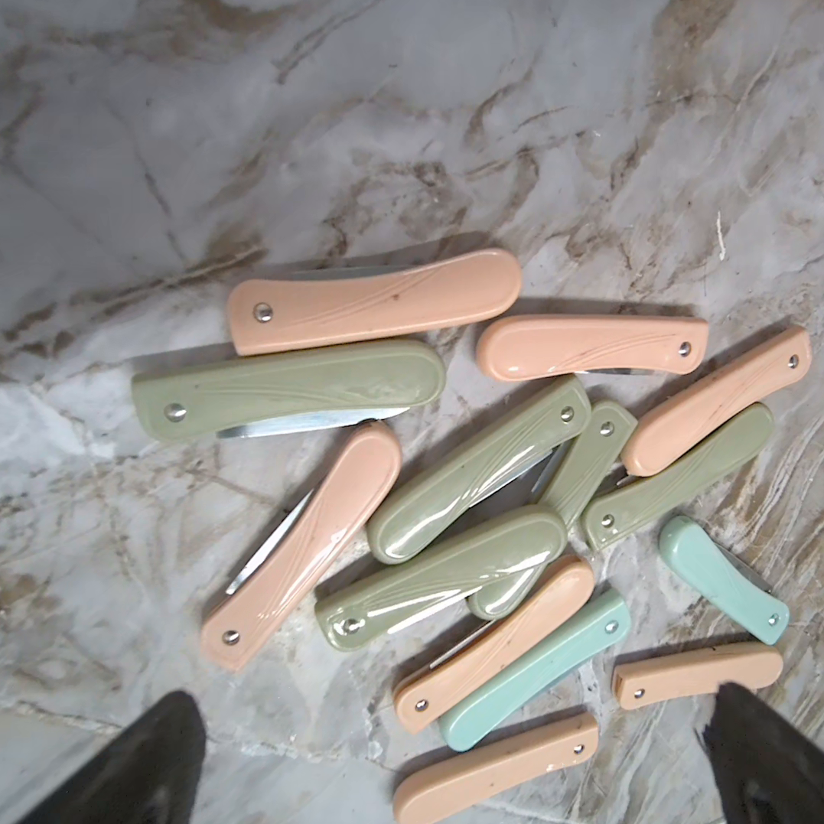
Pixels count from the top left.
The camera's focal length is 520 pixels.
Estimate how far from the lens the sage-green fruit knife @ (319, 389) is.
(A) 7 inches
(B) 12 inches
A
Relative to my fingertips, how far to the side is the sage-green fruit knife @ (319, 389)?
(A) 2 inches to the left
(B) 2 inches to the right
A
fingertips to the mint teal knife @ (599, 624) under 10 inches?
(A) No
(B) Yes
B
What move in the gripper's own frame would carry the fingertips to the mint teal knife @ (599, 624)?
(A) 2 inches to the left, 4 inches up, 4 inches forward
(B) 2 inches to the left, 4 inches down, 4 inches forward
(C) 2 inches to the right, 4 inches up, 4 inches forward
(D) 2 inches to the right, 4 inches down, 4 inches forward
D
